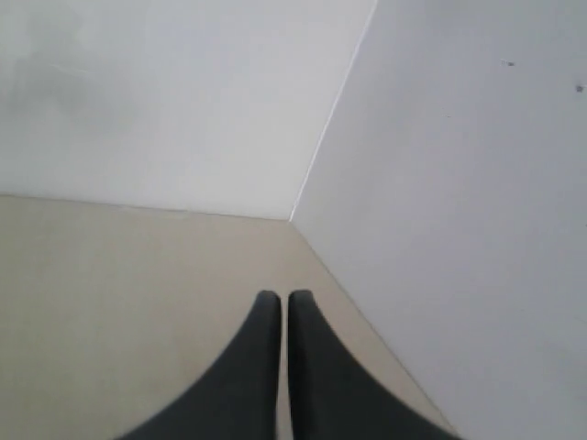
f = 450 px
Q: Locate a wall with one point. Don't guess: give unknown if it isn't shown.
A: (x=184, y=92)
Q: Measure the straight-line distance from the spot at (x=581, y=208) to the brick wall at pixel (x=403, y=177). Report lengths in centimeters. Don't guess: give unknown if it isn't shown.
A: unknown
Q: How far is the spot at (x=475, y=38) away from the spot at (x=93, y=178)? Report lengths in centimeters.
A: 61
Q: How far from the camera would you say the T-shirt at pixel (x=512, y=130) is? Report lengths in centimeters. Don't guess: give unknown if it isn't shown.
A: unknown
